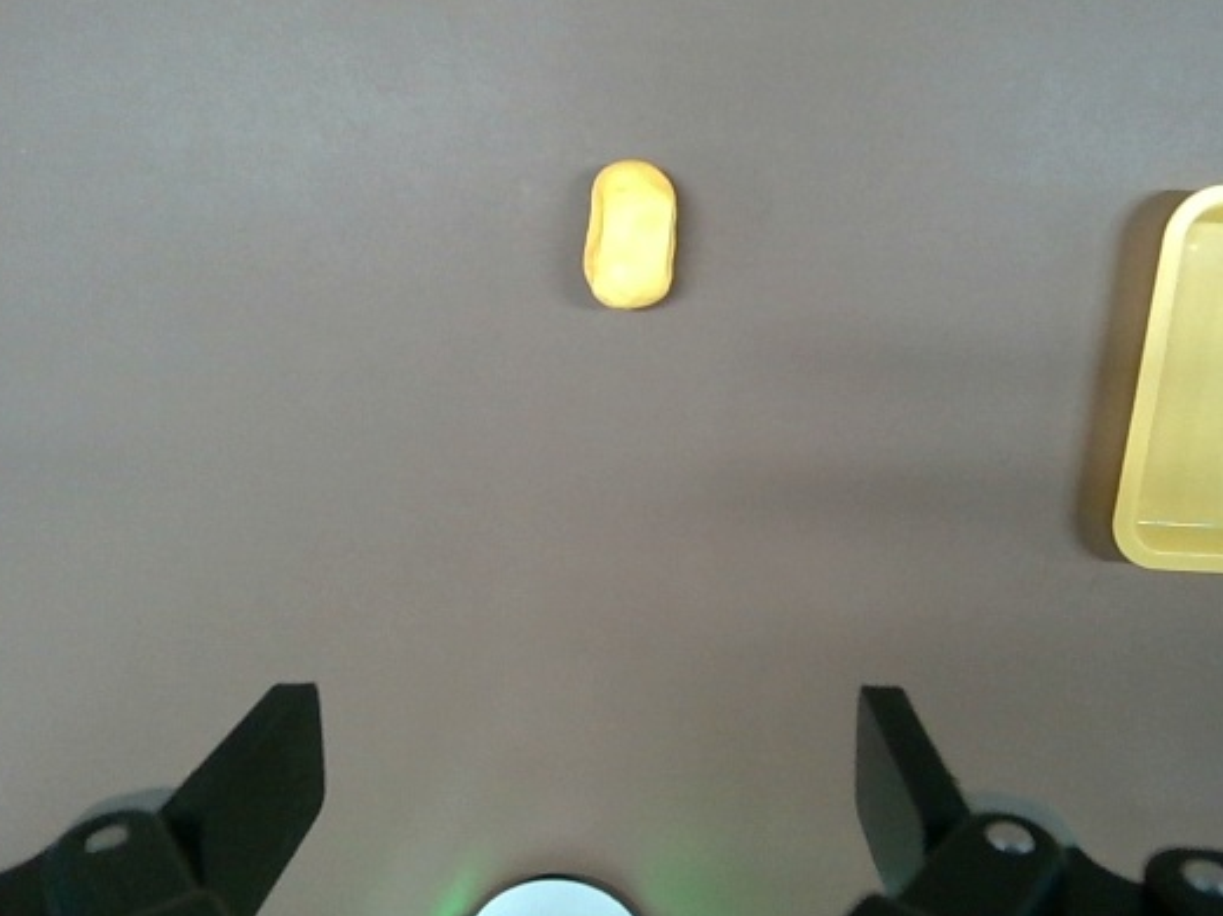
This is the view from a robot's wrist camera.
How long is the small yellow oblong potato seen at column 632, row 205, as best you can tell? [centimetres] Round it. Approximately 9 centimetres.
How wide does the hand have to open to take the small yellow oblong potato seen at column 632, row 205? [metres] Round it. 0.05 metres
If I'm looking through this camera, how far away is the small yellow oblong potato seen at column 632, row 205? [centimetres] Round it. I'd say 56 centimetres.
